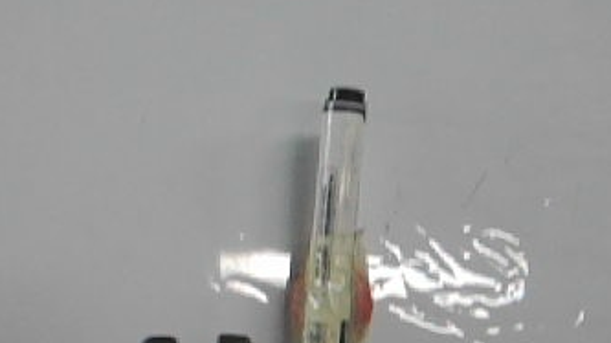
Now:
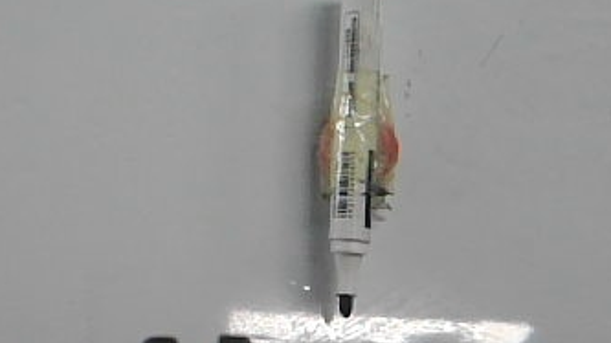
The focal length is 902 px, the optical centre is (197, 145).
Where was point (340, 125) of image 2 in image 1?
[313, 293]
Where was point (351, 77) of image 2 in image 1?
[325, 241]
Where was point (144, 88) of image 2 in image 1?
[111, 235]
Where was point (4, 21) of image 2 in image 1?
out of view
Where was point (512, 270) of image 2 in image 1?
out of view
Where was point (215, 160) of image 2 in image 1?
[185, 313]
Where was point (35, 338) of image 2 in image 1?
out of view
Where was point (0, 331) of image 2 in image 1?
out of view
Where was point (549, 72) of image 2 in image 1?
[535, 216]
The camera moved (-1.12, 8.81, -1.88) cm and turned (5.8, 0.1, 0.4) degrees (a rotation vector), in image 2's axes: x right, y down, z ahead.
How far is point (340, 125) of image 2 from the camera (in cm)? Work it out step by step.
In image 1: (313, 293)
Lens distortion: small
Without the rotation = (313, 293) rotated by (-5.8, -0.1, -0.4) degrees = (315, 388)
Shift in y = 388 - 125 = 263 px
Pixels from centre = 388 - 145 = 243 px
Depth = (focal length * move down - pixels from centre * move ahead) / shift = (902 * 8.81 - 243 * (-1.88)) / 263 = (7946.62 - (-456.84)) / 263 = 8403.46 / 263 = 32.0 cm
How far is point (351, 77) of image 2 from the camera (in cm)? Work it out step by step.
In image 1: (325, 241)
Lens distortion: small
Without the rotation = (325, 241) rotated by (-5.8, -0.1, -0.4) degrees = (326, 334)
Shift in y = 334 - 77 = 257 px
Pixels from centre = 334 - 145 = 189 px
Depth = (focal length * move down - pixels from centre * move ahead) / shift = (902 * 8.81 - 189 * (-1.88)) / 257 = (7946.62 - (-355.32)) / 257 = 8301.94 / 257 = 32.3 cm
